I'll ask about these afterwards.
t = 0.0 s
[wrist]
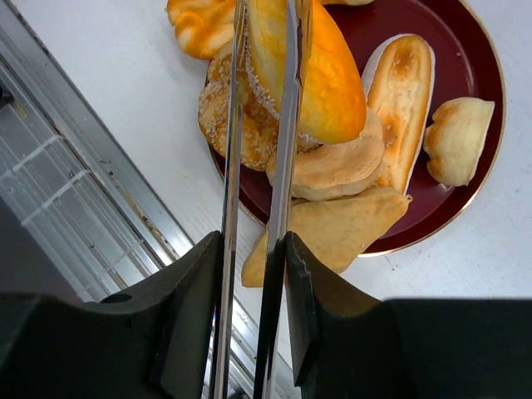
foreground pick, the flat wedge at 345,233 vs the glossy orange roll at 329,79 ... The glossy orange roll
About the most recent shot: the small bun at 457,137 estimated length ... 79 millimetres
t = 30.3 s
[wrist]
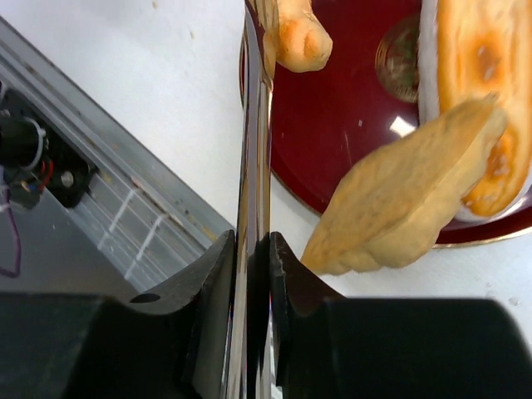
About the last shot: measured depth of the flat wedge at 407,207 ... 195 millimetres
